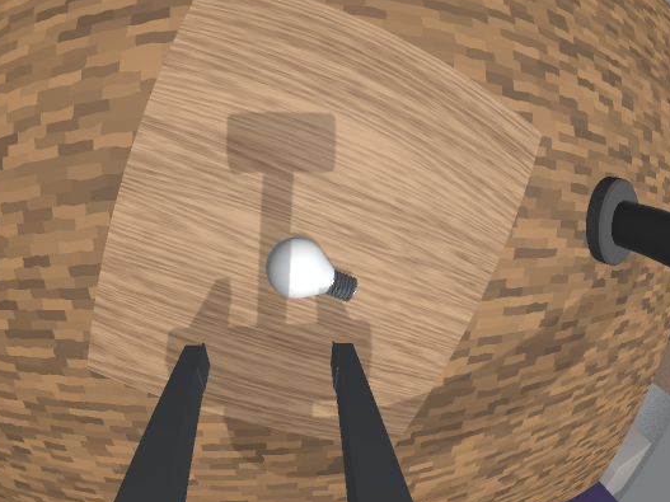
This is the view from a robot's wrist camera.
Distance the end effector must still advance to draw level with the bulb?
A. 9.7cm B. 6.4cm
=> B
Which one is the hand closer to, pixel (x=396, y=5) or pixel (x=411, y=202)?
A. pixel (x=411, y=202) B. pixel (x=396, y=5)
=> A
What's the spacing between the jaw tips and pixel (x=126, y=169)?
A. 7.4cm B. 3.6cm C. 15.5cm D. 32.2cm
=> C
Lateral offset, tool tip to the bulb?
=> right 1.8cm
